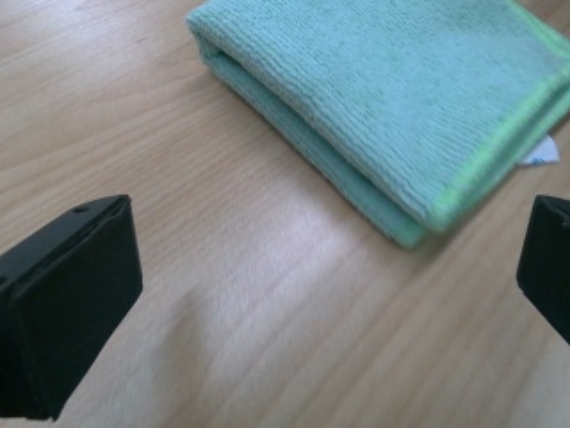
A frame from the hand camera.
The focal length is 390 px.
Operator: What is the depth value of the point at (350, 50)? I need it in inches. A rough figure will do. Don't use digits.
Robot: Six inches
Operator: Let me know the depth of the point at (316, 259). I need it in inches. A rough figure will do. Don't use digits.
Robot: Five inches
Operator: Which is closest to the camera between the point at (408, 254) and the point at (105, 82)?
Robot: The point at (408, 254)
Operator: Please report the distance between the lens and the point at (186, 29). I need it in inches. A rough figure will do. Don't use digits.
Robot: Seven inches
Operator: depth from camera for the point at (6, 161)
I need it in inches. A rough figure will do. Don't use digits.
Robot: Six inches
Operator: how far away is the point at (533, 49) from the camera in this shot
I need it in inches. A rough figure will do. Don't use digits.
Robot: Six inches
